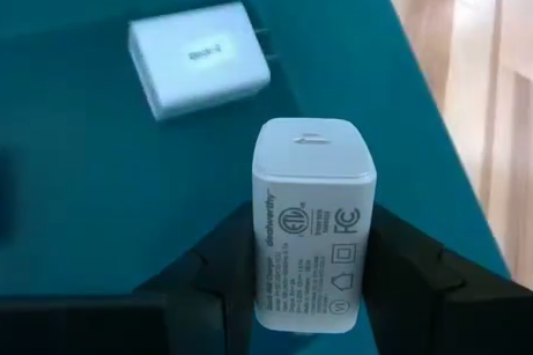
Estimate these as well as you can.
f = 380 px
1. After turning this image a quarter turn counterclockwise, is the white plug block located at x=199, y=60 below or above the white charger block located at x=312, y=219?
Options: below | above
below
2. If a tool must reach the white plug block located at x=199, y=60 from the side not facing the white charger block located at x=312, y=219, is that right or left, from the camera's view?
Options: right | left
left
3. If a portrait-mode effect kept the foreground crisp and blurred the background, which of the white charger block located at x=312, y=219 or the white plug block located at x=199, y=60 would end up blurrier?
Options: the white charger block | the white plug block
the white plug block
4. If the items were listed from top to bottom as they appear in the image, would the white charger block located at x=312, y=219 come after the white plug block located at x=199, y=60?
Options: no | yes
yes
5. Which of the white plug block located at x=199, y=60 or the white charger block located at x=312, y=219 leaves more empty space between itself and the bottom of the image?
Options: the white plug block | the white charger block
the white plug block
